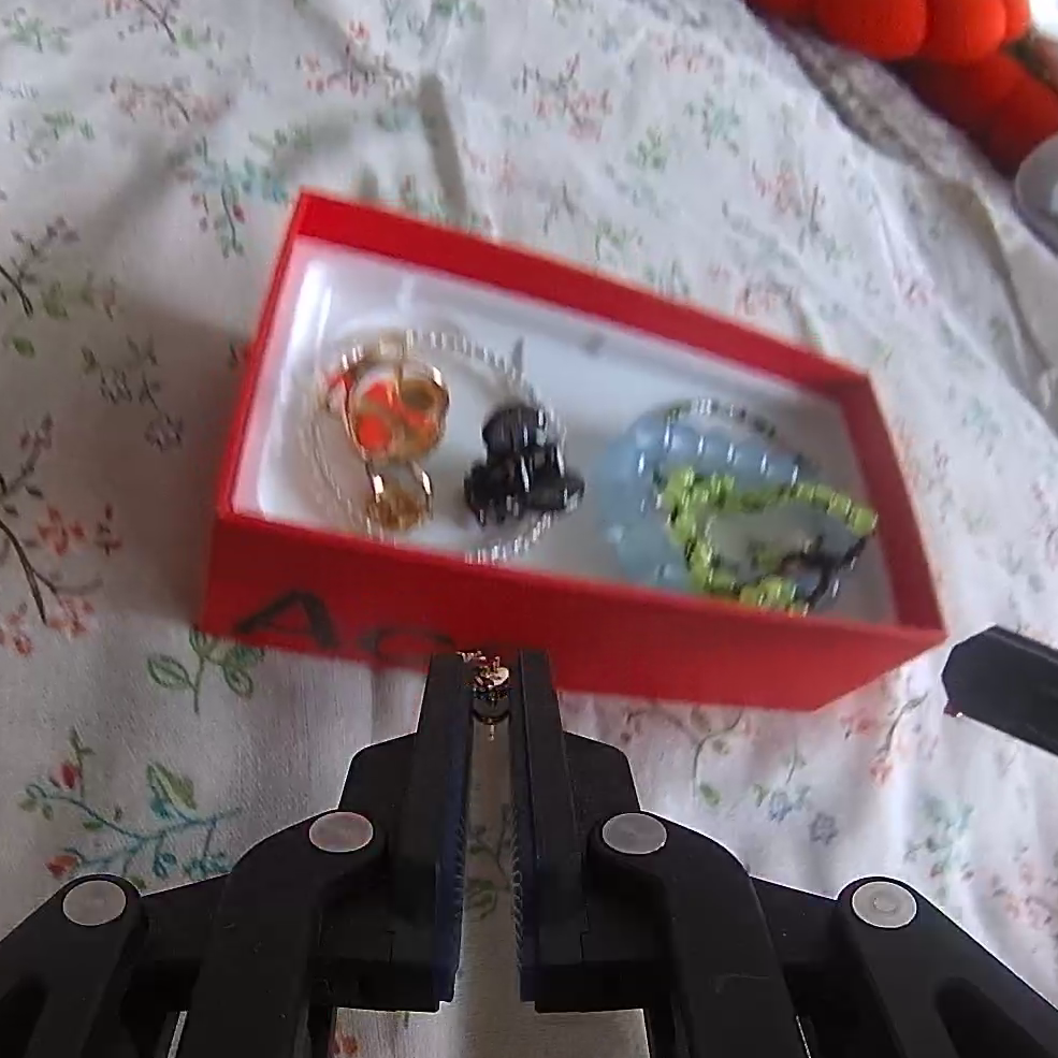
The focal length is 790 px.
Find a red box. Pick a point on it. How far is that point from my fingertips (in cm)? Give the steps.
Where the fingertips would meet: at (500, 667), depth ~ 13.1 cm
Red box: at (286, 583), depth ~ 14.8 cm
Ahead = object depth - fingertip depth = 14.8 - 13.1 = 1.7 cm
Right of the fingertips ~ -4.1 cm
Down from the fingertips ~ -1.1 cm
Total distance = sqrt(ahead**2 + right**2 + down**2) = sqrt(1.7**2 + (-4.1)**2 + (-1.1)**2) = 4.6 cm
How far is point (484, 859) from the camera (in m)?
0.168
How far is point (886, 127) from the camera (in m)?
0.601
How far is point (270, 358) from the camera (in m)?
0.165
